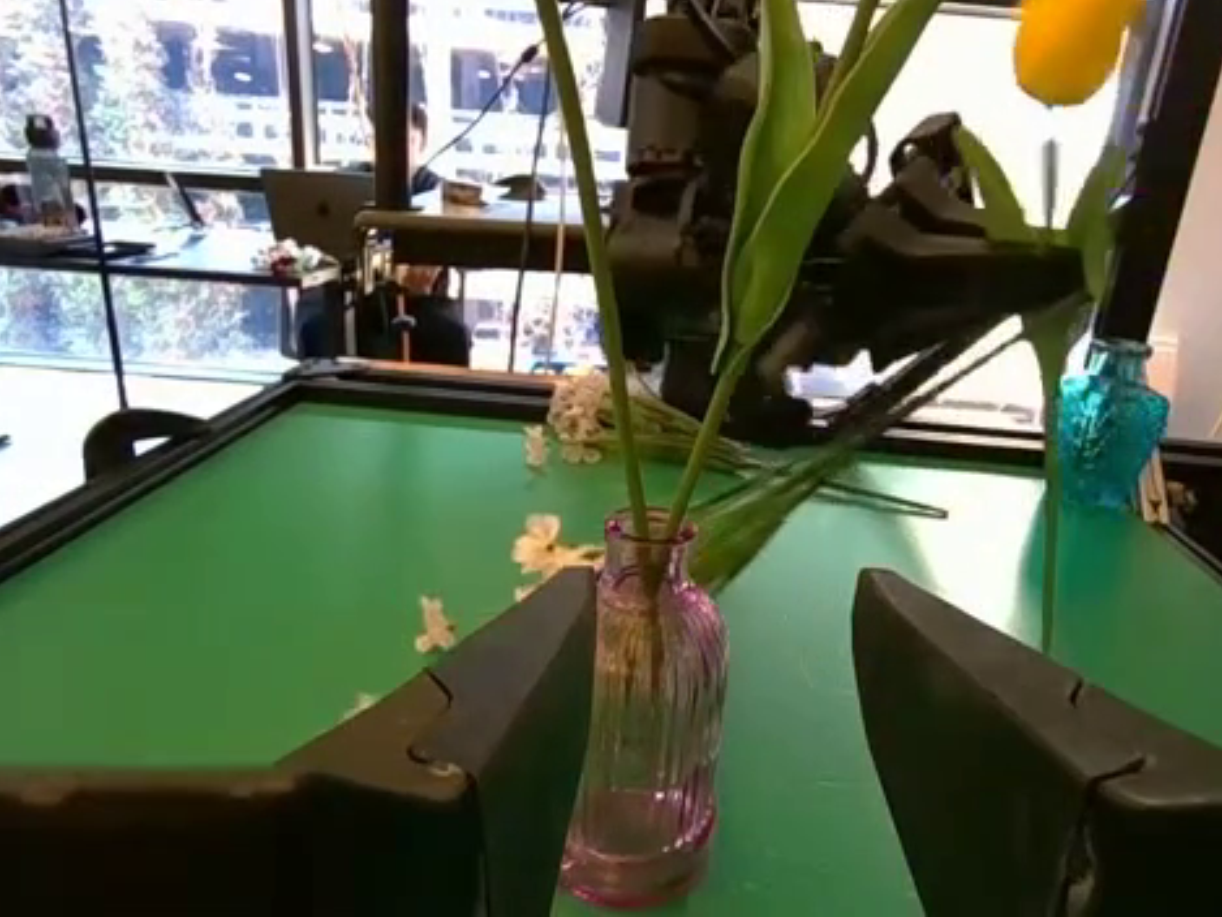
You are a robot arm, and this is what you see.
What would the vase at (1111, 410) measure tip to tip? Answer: 0.135 m
